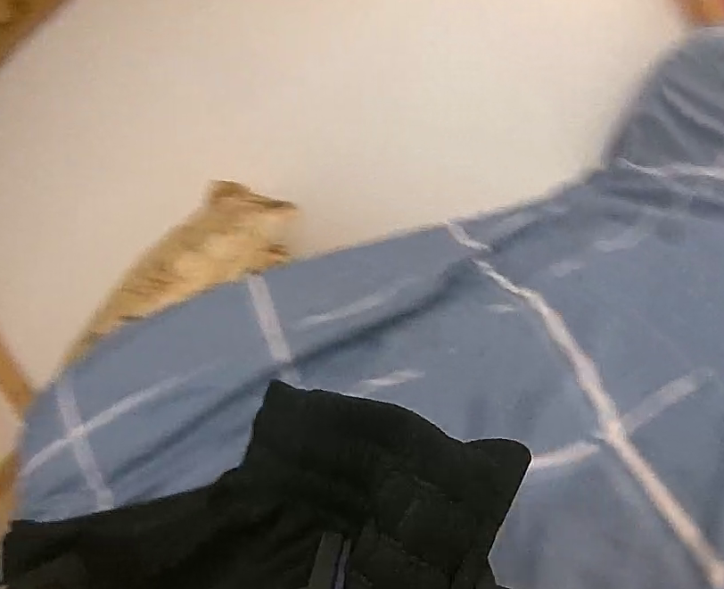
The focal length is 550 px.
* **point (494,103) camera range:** 1.057 meters.
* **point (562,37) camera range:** 1.023 meters.
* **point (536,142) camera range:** 1.059 meters.
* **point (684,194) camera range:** 0.608 meters.
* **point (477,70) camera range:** 1.050 meters.
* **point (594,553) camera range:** 0.263 meters.
